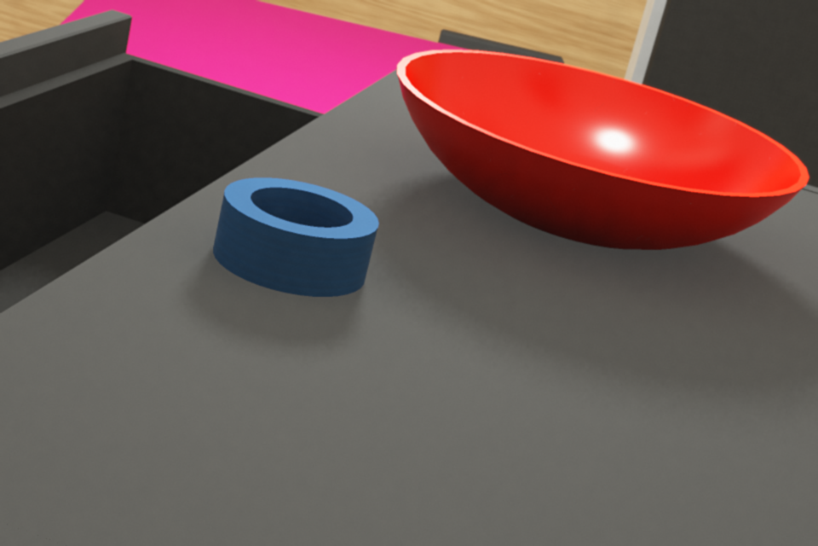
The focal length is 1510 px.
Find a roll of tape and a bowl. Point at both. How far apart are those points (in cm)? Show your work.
Roll of tape: at (292, 246), depth ≈ 44.0 cm
Bowl: at (597, 139), depth ≈ 63.9 cm
Difference in the image plane ≈ 12.4 cm
Depth difference = 63.9 − 44.0 = 19.9 cm
Straight-line distance = √(difference in the image plane² + depth difference²) = √(12.4² + 19.9²) = 23.4 cm
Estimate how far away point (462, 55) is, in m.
0.62
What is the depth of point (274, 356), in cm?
40.3
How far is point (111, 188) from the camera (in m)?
0.79
